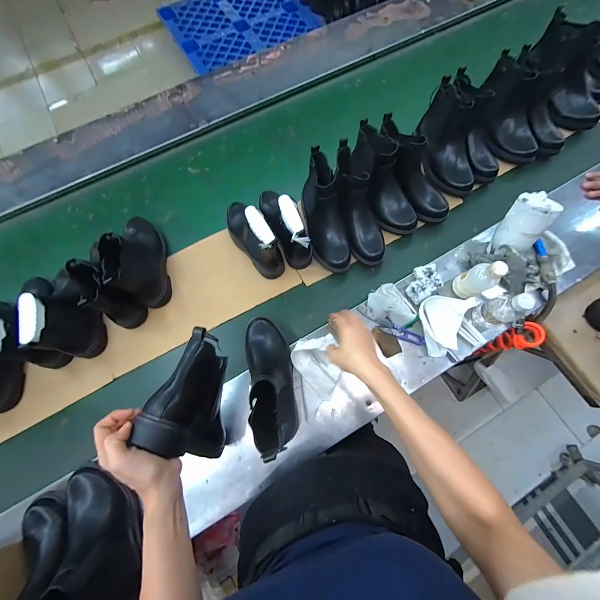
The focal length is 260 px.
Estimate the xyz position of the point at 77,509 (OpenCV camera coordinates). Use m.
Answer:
(-0.412, 0.388, 0.483)

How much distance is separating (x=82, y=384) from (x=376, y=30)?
1.529m

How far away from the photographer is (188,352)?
0.386 m

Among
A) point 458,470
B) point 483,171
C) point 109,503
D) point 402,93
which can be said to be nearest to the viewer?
point 458,470

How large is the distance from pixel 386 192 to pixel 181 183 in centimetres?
62.1

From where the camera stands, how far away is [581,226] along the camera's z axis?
2.415 ft

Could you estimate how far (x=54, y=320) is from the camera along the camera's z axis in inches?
21.88

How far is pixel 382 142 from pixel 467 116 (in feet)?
0.934

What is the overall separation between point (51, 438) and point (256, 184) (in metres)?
0.861

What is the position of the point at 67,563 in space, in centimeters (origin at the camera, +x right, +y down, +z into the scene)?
(-37.1, 42.1, 41.6)

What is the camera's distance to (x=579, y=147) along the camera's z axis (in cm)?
86.1

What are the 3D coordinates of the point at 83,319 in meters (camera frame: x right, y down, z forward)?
(-0.514, 0.045, 0.618)

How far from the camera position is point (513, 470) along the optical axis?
47.47 inches

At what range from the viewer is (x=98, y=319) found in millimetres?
655

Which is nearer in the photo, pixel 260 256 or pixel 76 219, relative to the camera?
pixel 260 256

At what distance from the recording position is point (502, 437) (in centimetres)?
124.0

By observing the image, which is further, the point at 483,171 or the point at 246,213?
the point at 483,171

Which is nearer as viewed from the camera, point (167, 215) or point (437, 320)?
point (437, 320)

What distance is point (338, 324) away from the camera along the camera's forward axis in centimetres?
46.7

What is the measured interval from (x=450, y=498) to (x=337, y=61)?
131.0cm

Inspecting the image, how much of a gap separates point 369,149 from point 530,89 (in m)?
0.550

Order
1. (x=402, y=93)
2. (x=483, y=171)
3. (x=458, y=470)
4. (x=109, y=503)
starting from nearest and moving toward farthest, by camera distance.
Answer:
(x=458, y=470), (x=109, y=503), (x=483, y=171), (x=402, y=93)

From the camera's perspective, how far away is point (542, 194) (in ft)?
1.841
